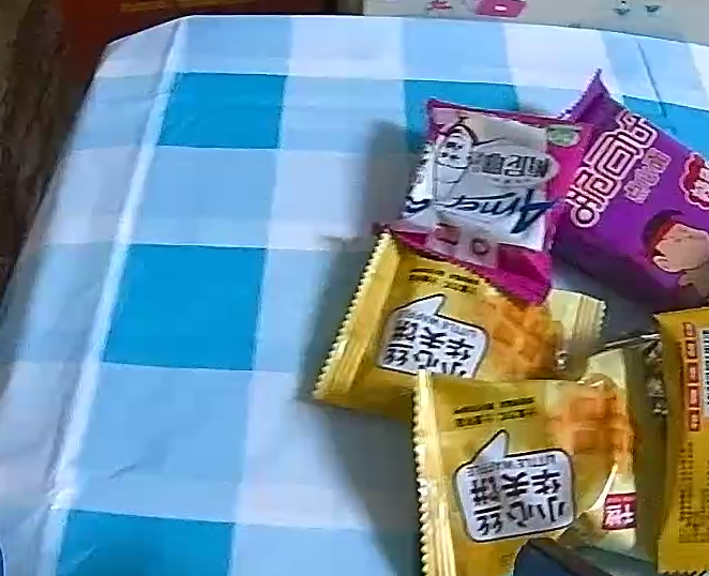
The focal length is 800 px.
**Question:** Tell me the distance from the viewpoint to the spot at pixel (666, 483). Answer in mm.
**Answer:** About 219 millimetres

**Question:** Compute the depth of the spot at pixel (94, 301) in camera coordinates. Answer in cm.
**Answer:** About 28.3 centimetres

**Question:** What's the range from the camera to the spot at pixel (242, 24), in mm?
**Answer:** About 393 millimetres

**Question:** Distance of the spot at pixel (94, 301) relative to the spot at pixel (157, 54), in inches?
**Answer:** About 6.1 inches

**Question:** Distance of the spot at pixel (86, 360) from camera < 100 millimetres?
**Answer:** No

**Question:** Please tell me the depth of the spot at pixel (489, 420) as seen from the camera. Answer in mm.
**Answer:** About 235 millimetres

